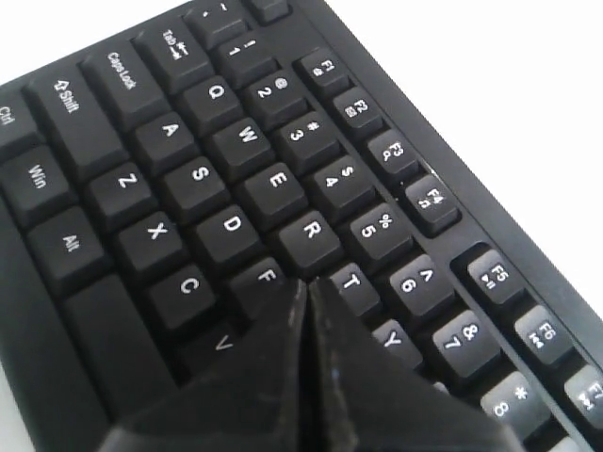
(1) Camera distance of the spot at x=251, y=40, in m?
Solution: About 0.159 m from the camera.
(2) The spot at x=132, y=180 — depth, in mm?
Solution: Around 138 mm.
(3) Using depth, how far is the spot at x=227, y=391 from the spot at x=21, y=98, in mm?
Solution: I get 128 mm.
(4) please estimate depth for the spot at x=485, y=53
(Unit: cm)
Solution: It's roughly 19.4 cm from the lens.
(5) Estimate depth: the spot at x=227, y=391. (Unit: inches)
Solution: 2.6 in from the camera.
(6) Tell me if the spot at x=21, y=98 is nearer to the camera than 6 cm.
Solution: No
